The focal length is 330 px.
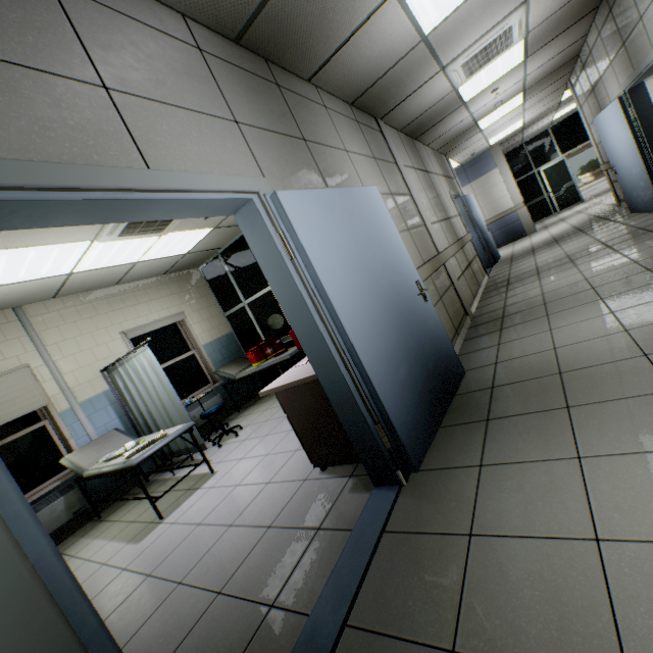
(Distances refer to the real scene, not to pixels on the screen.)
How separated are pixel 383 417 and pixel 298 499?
108 centimetres

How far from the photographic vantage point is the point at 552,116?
11.3m

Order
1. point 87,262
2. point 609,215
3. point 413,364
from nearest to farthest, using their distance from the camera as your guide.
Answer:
point 413,364 < point 87,262 < point 609,215

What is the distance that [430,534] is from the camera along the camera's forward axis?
170 cm

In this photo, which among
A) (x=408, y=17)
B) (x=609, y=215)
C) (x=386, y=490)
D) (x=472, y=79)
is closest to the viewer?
(x=386, y=490)

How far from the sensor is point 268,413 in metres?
5.57

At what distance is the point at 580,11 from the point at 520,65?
3.01 feet

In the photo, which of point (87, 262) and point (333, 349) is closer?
point (333, 349)

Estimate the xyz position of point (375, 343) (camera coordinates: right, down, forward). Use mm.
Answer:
(345, 117, 2275)

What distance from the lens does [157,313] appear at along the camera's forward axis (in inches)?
258

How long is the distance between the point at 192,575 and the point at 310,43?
4.27 meters

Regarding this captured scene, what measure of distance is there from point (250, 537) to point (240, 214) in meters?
2.31

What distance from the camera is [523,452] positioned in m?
1.92

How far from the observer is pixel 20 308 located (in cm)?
490

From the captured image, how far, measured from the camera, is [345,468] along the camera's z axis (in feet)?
8.87

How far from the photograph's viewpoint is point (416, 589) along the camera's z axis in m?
1.46

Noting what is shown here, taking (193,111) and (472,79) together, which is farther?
(472,79)

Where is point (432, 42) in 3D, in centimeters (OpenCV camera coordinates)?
(116, -313, 359)

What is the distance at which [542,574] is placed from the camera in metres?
1.27

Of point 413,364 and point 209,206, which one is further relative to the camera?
point 413,364

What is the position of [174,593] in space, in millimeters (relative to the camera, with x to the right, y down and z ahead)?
(-1041, 1832, 2242)

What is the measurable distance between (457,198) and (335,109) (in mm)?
6078

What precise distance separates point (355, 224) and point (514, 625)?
7.81 feet
